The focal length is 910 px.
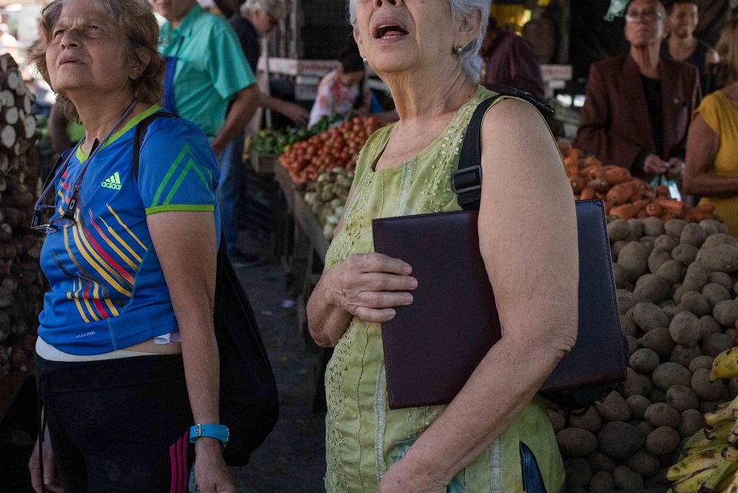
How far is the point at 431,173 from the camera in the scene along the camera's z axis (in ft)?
5.41

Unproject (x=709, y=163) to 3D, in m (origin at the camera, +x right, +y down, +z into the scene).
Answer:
(1.64, -0.40, 4.41)

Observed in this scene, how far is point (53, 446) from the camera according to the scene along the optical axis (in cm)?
225

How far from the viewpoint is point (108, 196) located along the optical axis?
2.10 m

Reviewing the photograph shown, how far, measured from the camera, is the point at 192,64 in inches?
187

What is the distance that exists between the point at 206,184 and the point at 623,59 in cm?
384

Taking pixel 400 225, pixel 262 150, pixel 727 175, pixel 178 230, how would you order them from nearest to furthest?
pixel 400 225 → pixel 178 230 → pixel 727 175 → pixel 262 150

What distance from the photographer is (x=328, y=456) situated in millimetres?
1836

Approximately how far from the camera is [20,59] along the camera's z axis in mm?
23003

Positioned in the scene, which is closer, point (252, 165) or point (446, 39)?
point (446, 39)

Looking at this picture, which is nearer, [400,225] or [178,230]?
[400,225]

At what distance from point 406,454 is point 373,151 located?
67 cm

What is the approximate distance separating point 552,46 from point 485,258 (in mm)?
9096

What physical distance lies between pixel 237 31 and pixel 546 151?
6.20 metres

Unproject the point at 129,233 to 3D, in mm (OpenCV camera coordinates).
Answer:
(-554, -31, 2098)

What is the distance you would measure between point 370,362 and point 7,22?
29987 millimetres

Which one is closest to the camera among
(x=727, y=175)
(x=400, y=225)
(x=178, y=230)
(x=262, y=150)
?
(x=400, y=225)

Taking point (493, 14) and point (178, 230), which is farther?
point (493, 14)

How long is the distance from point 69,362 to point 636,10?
404cm

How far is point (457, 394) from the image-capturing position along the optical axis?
155 centimetres

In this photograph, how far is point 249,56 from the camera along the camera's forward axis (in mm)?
7238

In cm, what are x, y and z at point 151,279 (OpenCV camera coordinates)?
(-51, 8, 213)

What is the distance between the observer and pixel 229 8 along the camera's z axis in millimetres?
11595
